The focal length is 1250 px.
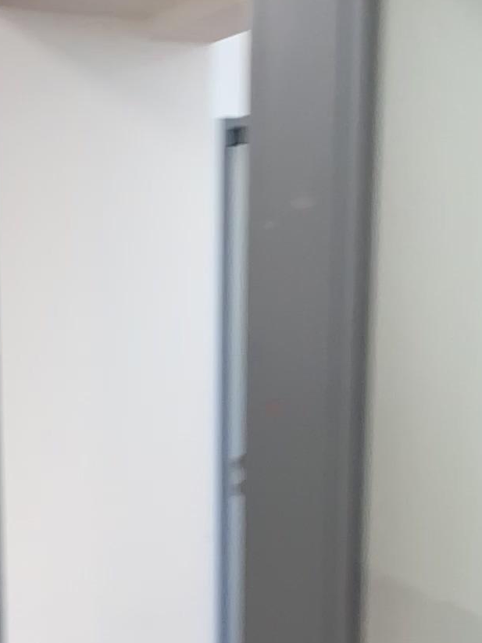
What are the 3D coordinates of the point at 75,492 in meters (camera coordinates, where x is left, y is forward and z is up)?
(0.37, 2.77, -0.38)

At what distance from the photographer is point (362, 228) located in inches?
61.5

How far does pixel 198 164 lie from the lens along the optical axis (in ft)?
9.39

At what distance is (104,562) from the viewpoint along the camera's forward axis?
281 cm

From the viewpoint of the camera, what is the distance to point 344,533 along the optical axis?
1546mm

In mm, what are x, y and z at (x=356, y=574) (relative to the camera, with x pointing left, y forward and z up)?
(-151, 1616, -328)

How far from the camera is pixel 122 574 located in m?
2.83

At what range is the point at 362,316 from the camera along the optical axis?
1.58 m

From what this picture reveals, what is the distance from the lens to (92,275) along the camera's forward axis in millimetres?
2767

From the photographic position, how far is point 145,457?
283 centimetres

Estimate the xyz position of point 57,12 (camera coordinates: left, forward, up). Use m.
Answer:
(0.38, 2.66, 0.64)

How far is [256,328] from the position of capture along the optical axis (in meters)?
1.57
